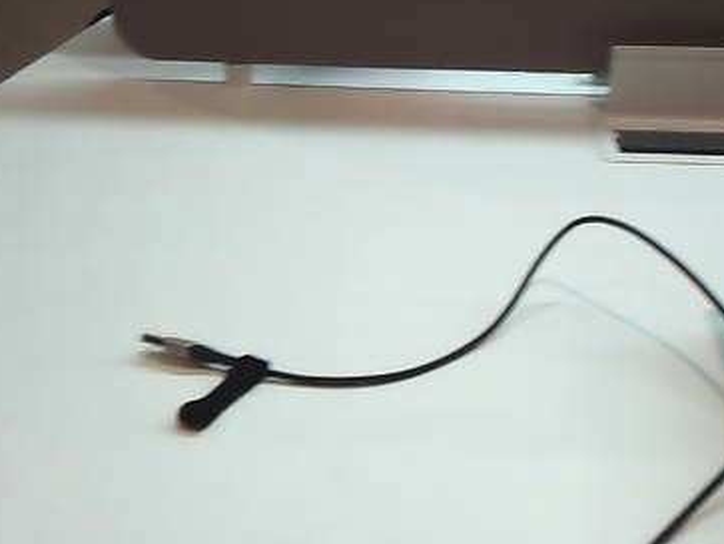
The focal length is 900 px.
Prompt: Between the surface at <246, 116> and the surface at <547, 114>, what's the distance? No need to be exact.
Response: 24 cm.

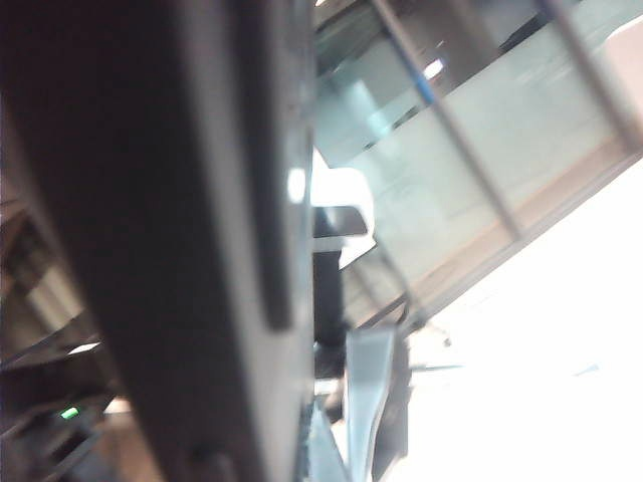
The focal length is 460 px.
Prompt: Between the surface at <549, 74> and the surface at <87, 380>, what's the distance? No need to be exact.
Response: 358 cm.

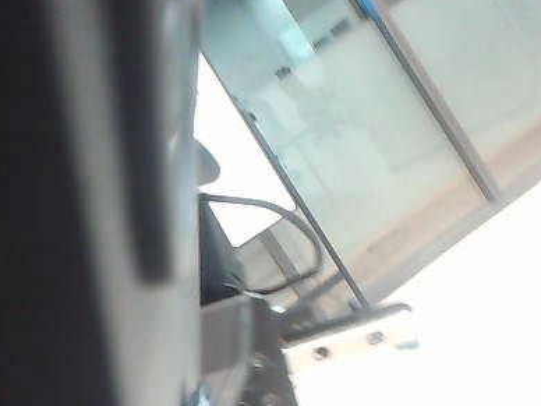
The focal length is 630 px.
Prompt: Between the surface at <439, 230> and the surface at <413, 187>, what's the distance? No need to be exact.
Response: 30 cm.

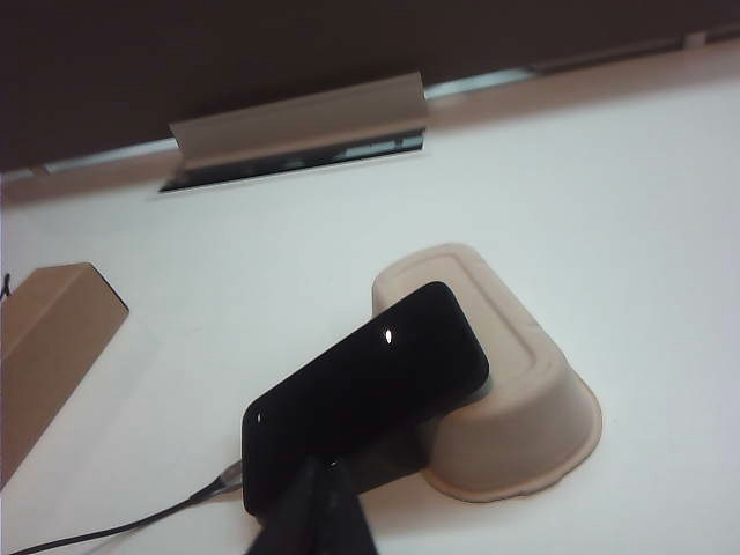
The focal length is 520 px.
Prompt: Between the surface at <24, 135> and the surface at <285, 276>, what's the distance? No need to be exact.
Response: 63 cm.

